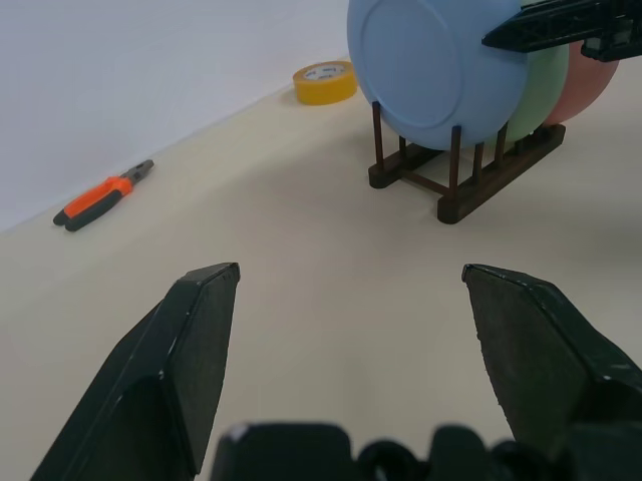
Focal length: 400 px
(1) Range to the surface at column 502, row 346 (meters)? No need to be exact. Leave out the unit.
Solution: 0.08
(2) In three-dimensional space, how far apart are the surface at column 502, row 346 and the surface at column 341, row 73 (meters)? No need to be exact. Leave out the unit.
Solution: 0.62
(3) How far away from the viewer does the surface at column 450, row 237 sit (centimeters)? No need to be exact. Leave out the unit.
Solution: 35
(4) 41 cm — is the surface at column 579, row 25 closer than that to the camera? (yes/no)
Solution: Yes.
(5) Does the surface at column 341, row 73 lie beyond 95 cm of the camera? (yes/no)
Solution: No.
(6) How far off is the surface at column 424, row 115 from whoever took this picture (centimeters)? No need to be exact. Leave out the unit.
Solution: 34
